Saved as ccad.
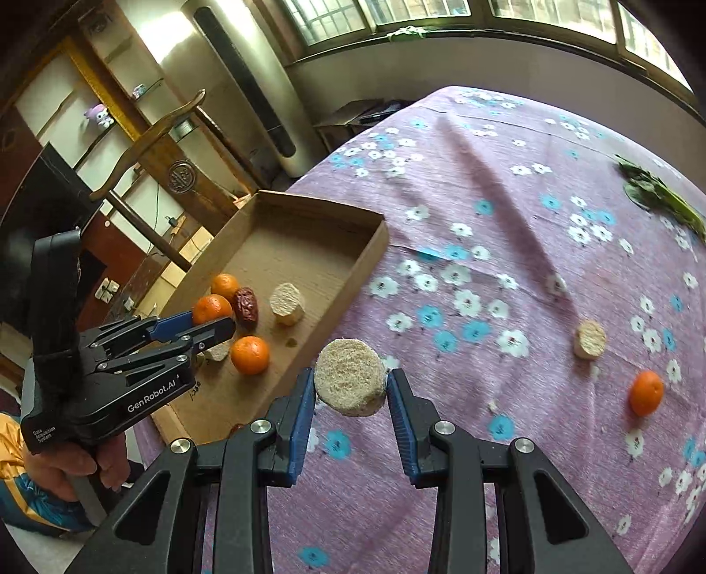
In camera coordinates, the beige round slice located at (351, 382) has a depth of 4.4 inches.
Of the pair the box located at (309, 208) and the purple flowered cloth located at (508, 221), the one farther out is the box.
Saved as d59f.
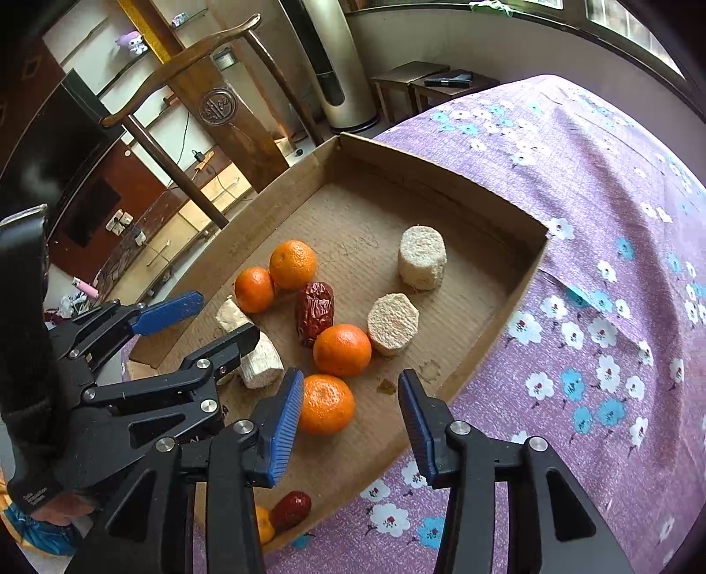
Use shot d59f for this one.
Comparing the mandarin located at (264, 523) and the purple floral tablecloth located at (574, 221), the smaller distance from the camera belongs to the mandarin.
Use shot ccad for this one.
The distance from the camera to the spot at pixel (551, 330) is 6.8 inches.
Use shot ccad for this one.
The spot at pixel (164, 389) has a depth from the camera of 4.6 inches.
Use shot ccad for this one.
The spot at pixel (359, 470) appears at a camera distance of 7.0 inches.
